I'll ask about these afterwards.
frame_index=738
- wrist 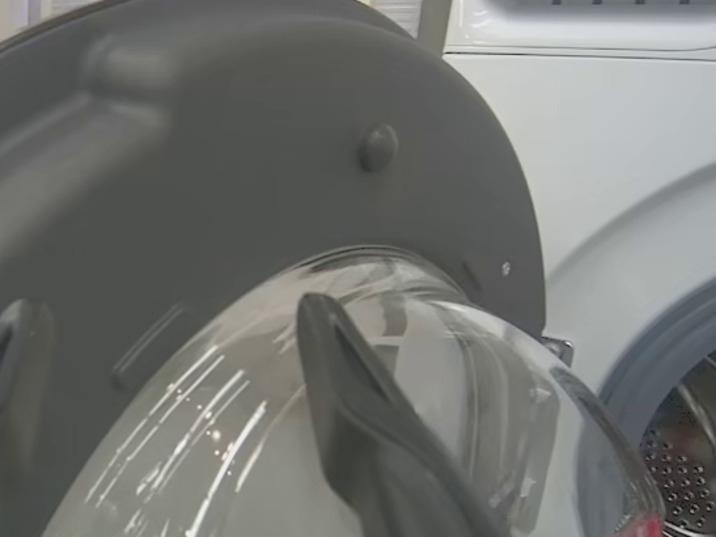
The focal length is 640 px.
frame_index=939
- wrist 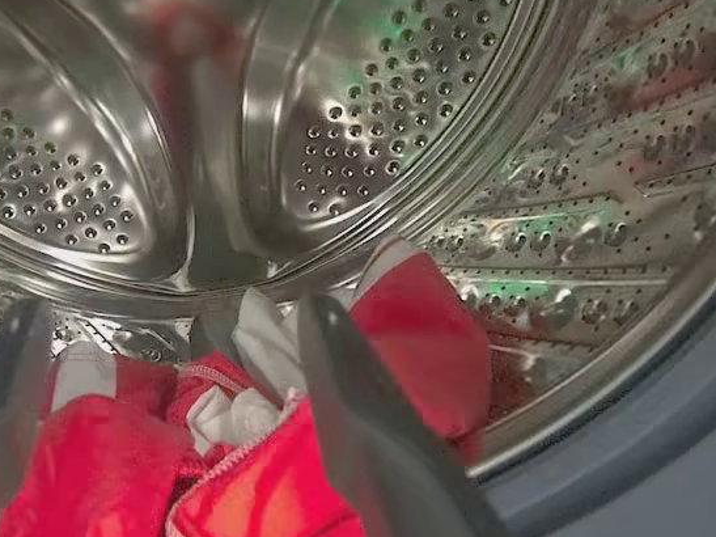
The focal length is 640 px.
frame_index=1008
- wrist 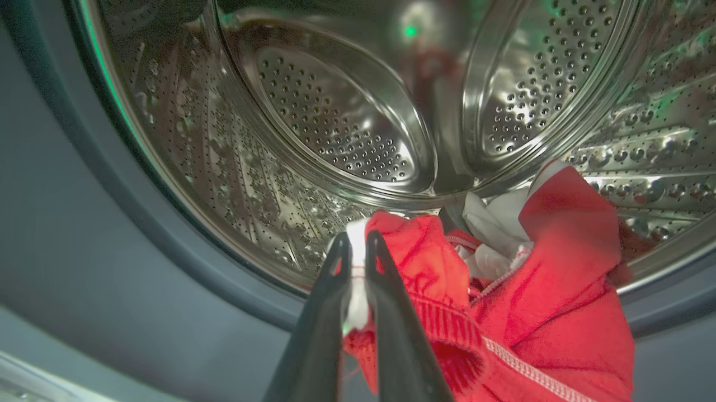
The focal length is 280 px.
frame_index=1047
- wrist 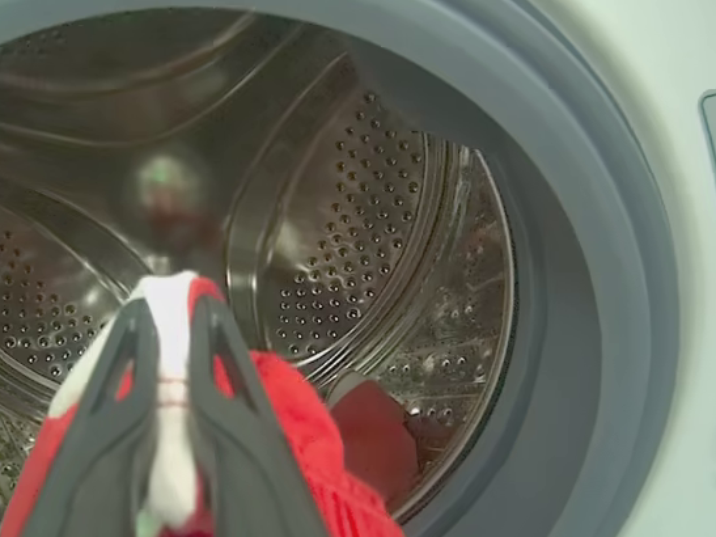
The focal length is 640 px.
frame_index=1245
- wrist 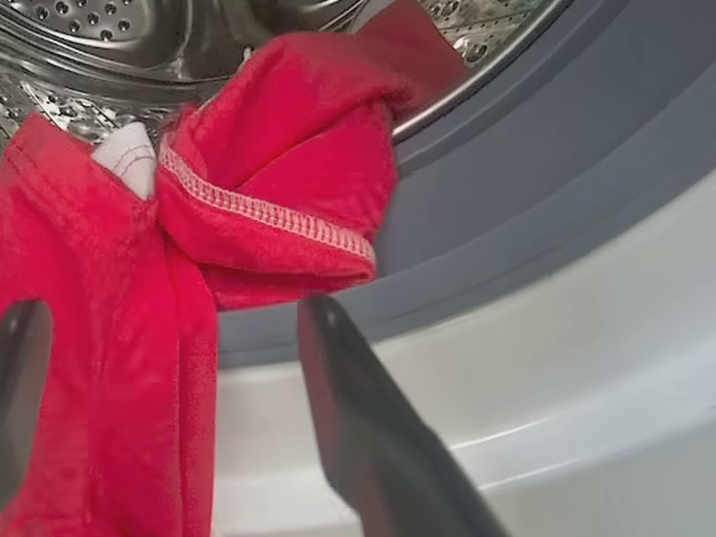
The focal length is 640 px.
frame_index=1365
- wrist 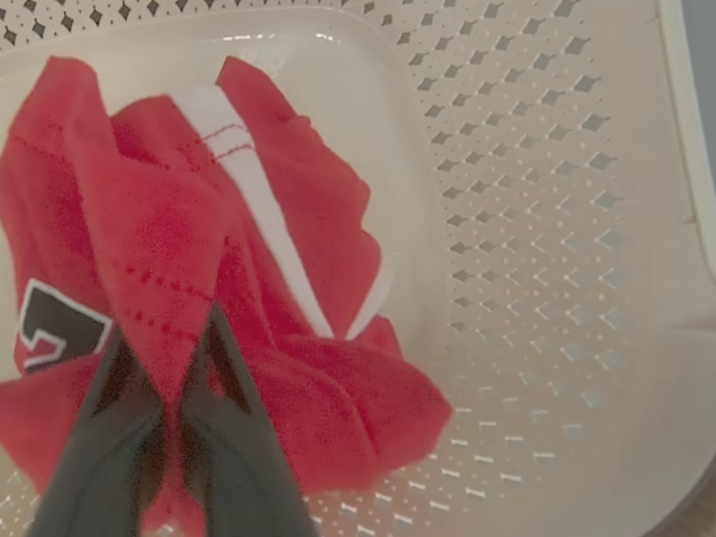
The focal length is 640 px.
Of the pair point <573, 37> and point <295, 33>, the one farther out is point <295, 33>.
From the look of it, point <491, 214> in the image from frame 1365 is 23 centimeters from the camera.
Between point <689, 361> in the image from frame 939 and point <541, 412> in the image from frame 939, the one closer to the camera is point <689, 361> in the image from frame 939.
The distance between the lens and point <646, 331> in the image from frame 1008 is 14 centimeters.
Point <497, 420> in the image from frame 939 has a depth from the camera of 25 centimeters.
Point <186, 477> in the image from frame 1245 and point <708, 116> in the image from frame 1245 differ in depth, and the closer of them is point <708, 116> in the image from frame 1245.
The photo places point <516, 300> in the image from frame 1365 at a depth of 23 centimeters.
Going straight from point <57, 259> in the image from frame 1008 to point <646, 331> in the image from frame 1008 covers 28 centimeters.
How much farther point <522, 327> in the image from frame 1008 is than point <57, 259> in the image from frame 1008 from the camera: 5 centimeters.
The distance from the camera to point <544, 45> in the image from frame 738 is 43 centimeters.
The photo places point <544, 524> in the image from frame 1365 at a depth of 20 centimeters.
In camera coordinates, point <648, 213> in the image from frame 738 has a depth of 44 centimeters.
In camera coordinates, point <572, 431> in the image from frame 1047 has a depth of 26 centimeters.
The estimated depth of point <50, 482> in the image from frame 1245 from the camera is 18 centimeters.
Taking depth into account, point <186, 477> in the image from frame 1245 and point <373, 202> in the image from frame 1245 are 11 centimeters apart.
